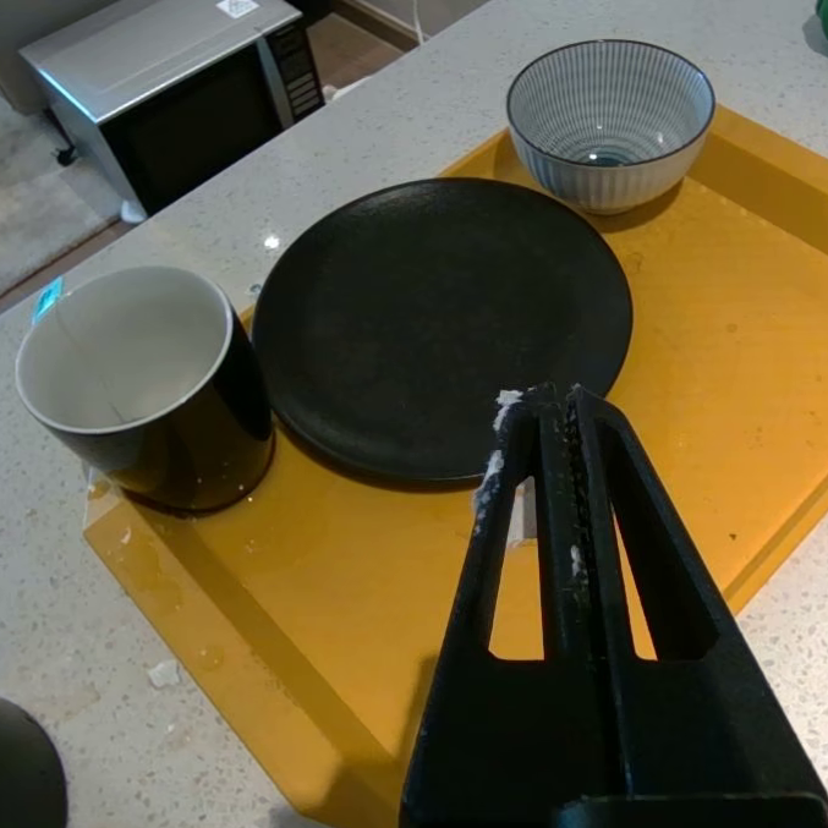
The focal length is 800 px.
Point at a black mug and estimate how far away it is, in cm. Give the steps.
Location: (146, 385)
Endpoints: (67, 297), (262, 479)
Size in the image = sqrt((262 - 67)^2 + (479 - 297)^2) = 267 px
True size: about 11.5 cm
Distance = focal length * true size / size in the image = 800 * 11.5 / 267 = 34.5 cm
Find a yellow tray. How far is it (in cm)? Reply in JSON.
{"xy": [806, 356], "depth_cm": 41.3}
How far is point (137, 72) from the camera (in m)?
1.536
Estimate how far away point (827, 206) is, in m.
0.440
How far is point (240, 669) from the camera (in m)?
0.317
